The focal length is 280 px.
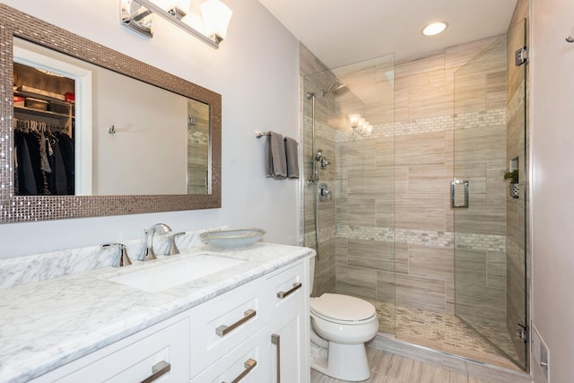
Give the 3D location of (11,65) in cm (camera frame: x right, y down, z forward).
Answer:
(-86, -39, 87)

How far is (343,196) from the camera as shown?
256cm

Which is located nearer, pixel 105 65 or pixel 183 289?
pixel 183 289

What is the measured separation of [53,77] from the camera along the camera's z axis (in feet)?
3.20

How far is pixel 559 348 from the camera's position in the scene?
4.14 feet

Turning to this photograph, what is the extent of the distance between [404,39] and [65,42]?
2.38 meters

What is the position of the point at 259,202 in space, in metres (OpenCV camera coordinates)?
(-0.19, 0.07, 1.94)

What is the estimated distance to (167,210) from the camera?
4.33 feet

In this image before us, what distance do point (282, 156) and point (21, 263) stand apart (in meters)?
1.46

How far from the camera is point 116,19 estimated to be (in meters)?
1.14

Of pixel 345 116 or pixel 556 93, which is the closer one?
pixel 556 93

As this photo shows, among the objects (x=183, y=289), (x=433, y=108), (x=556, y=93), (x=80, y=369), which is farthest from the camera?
(x=433, y=108)

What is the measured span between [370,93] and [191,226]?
1.82m

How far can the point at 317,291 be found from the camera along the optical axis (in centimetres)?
233

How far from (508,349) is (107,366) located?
2410 mm

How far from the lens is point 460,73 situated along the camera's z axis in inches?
94.0

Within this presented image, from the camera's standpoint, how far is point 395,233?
2.72 meters

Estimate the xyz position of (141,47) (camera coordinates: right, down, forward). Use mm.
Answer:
(-645, -639, 1232)

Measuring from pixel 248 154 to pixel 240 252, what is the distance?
723mm

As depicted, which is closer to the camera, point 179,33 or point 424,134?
point 179,33

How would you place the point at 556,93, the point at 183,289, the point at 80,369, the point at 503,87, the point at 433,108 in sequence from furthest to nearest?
the point at 433,108, the point at 503,87, the point at 556,93, the point at 183,289, the point at 80,369

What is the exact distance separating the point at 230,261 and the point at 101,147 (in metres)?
0.71

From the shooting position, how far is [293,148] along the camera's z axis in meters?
2.12
